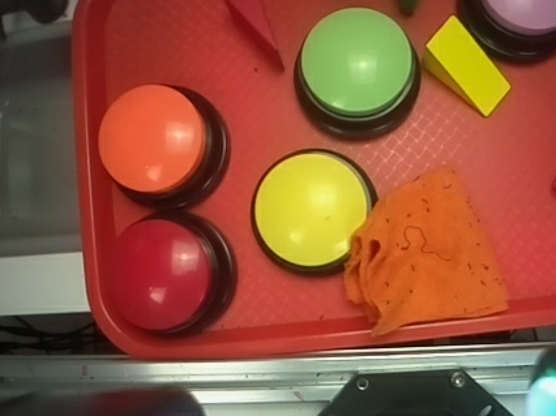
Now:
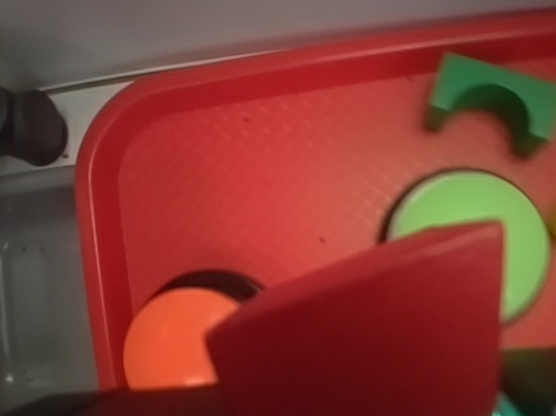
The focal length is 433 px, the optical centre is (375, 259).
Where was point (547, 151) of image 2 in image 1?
[423, 9]
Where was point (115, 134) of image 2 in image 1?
out of view
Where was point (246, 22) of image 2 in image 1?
out of view
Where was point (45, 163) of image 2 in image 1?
[49, 21]
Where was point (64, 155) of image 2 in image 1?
[64, 15]
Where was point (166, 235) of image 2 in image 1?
[138, 68]
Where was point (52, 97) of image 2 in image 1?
out of view
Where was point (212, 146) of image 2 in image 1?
[177, 4]
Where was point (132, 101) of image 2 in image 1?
out of view
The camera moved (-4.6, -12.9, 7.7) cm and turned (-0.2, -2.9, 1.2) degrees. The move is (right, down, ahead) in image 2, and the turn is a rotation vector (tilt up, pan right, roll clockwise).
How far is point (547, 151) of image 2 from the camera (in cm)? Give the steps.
Match in image 1: (423, 9)
Lens distortion: too large to triangulate
Depth by eye ≈ 23.6 cm
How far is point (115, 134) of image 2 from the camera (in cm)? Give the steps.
Match in image 1: out of view, so can't triangulate
Depth by eye ≈ 23.7 cm
